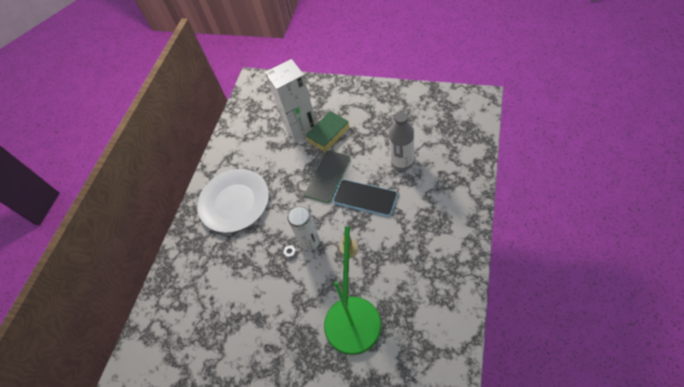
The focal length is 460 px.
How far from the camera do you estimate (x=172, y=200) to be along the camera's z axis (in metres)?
1.424

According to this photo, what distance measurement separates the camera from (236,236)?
116.8cm

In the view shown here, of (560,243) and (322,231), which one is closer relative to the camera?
(322,231)

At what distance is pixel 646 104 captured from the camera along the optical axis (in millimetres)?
1957

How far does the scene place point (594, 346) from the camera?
1.495m

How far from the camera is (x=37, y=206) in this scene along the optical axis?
2.003m

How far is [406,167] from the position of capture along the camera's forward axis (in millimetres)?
1197

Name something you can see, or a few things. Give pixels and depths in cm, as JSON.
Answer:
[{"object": "bottle", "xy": [402, 143], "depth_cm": 110.5}, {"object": "phone", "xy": [327, 176], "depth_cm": 121.7}, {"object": "sponge", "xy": [327, 131], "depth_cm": 127.1}]

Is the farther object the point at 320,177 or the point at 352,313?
the point at 320,177

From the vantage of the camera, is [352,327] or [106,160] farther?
[106,160]

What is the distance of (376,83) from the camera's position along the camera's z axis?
1.380 meters

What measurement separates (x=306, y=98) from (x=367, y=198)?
1.017 ft

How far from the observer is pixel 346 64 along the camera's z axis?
2.311 m

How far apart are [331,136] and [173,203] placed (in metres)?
0.560

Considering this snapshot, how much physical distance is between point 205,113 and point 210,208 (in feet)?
1.536

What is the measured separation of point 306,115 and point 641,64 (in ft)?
5.612

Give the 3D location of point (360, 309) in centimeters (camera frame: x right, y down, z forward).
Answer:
(4.0, 25.7, 101.6)

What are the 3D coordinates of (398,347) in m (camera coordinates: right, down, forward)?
(0.120, 0.328, 0.978)
